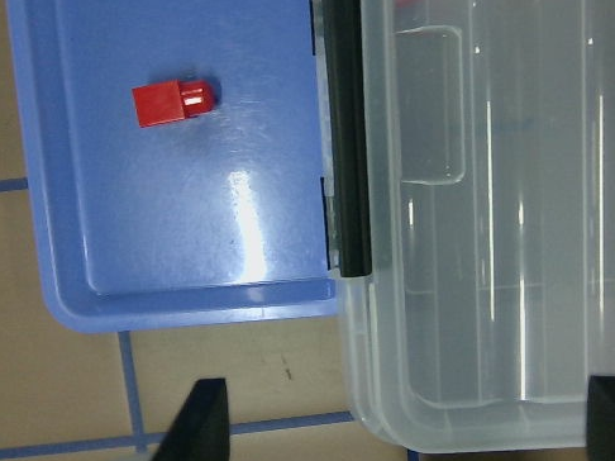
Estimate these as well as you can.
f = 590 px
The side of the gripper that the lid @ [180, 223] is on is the left.
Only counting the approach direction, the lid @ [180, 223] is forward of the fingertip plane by 33.2 cm.
